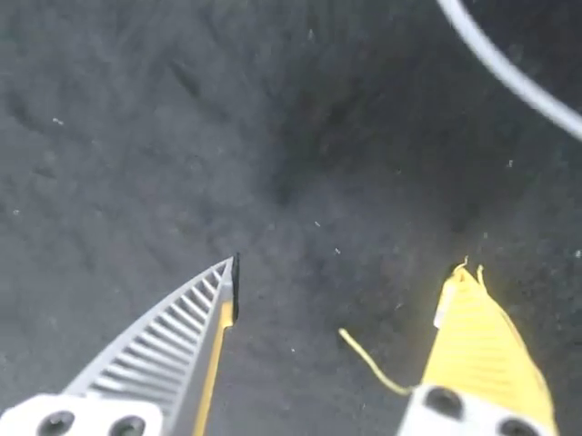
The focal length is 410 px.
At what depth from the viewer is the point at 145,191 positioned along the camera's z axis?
158 millimetres

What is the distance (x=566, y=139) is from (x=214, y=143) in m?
0.11

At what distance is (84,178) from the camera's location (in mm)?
164

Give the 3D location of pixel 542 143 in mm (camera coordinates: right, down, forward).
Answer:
(78, -21, 124)

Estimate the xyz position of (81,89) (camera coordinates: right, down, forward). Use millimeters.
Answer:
(-72, -45, 151)

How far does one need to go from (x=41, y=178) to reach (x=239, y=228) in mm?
86

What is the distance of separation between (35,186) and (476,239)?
17.1 cm

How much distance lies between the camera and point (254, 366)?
173 millimetres

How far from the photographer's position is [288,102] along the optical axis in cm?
13.4

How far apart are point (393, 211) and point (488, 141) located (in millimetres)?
35

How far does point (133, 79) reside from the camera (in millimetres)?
146

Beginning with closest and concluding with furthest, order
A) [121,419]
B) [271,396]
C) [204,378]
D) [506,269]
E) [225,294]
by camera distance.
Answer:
[121,419]
[204,378]
[225,294]
[506,269]
[271,396]

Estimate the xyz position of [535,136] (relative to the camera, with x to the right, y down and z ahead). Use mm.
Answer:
(76, -23, 124)

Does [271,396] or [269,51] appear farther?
[271,396]

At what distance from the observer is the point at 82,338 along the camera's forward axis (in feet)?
0.64

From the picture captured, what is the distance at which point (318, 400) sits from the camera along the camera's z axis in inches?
6.75

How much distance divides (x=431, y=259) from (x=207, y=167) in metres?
0.08

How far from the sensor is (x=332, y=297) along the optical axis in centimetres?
15.4

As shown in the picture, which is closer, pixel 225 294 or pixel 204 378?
pixel 204 378

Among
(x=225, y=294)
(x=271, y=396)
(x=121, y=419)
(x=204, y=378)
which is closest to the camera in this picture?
(x=121, y=419)

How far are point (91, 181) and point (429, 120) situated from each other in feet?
0.41

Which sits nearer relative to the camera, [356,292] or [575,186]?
[575,186]

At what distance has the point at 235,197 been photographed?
0.488 ft
